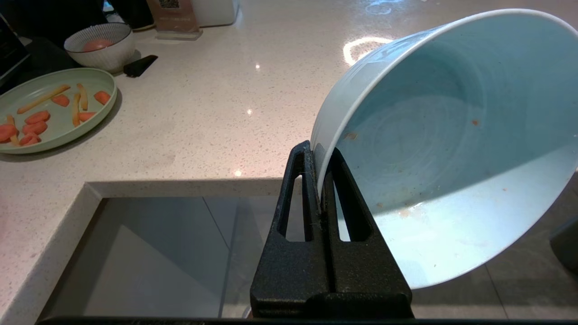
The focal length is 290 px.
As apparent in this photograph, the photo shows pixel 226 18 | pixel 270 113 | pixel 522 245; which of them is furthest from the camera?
pixel 522 245

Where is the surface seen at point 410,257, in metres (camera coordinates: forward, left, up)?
(0.193, -0.080, -0.060)

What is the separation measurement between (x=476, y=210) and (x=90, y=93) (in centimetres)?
53.3

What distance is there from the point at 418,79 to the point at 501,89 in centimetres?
4.7

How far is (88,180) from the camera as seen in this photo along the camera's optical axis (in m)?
0.345

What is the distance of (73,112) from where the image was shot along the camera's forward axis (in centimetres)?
42.8

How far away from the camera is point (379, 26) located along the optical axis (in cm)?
53.5

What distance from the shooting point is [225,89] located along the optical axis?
44.0 centimetres

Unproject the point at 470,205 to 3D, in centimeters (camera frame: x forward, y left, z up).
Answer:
(20.0, -12.4, -2.6)

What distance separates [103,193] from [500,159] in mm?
407

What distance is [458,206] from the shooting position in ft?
0.665

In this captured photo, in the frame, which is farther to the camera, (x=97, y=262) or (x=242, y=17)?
(x=242, y=17)

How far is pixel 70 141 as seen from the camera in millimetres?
391

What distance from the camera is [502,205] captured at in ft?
0.622

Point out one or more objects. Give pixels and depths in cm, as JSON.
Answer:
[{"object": "dish", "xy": [451, 144], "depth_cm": 20.2}]

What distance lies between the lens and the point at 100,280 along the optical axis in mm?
393

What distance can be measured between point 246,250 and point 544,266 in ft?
3.323

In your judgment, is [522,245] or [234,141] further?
[522,245]
